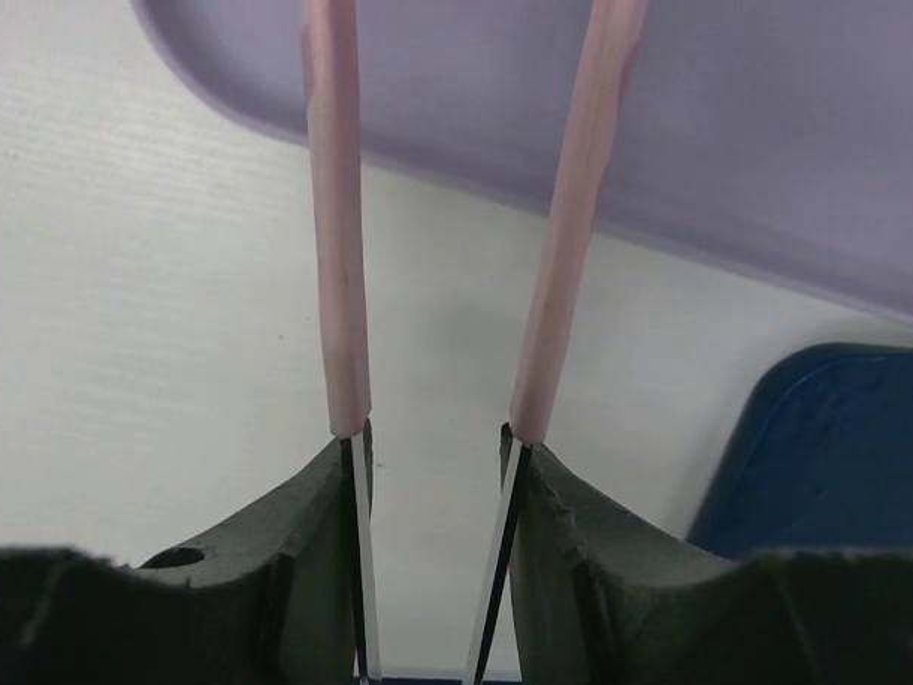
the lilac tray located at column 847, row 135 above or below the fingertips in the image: above
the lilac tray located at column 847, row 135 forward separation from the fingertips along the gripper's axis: 0.067 metres
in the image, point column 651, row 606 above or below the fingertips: below
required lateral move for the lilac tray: right
